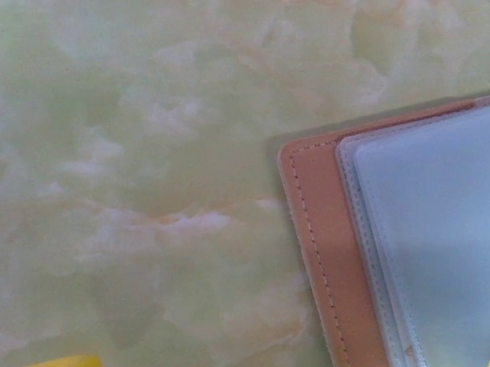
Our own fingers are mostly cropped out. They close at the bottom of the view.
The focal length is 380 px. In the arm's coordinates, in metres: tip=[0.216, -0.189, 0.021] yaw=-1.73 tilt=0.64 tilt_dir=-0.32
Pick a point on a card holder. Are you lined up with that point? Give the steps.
Card holder: pixel (475, 223)
Going straight down, the gripper lands at: (289, 345)
Error right in the picture ≈ 0.047 m
Error up in the picture ≈ 0.033 m
Picture right, in the arm's axes = (cos(yaw), sin(yaw)) = (cos(-1.73), sin(-1.73)) = (-0.159, -0.987)
Picture up, in the arm's axes = (-sin(yaw), cos(yaw)) = (0.987, -0.159)
Move = error right × picture right + error up × picture up = 0.047 × (-0.159, -0.987) + 0.033 × (0.987, -0.159) = (0.025, -0.052) m
Target = tip + move = (0.216, -0.189) + (0.025, -0.052) = (0.241, -0.241) m
Length of the move = √(0.025² + (-0.052)²) = 0.058 m
Lined up (within 0.02 m)? 0.058 ≥ 0.02, so no
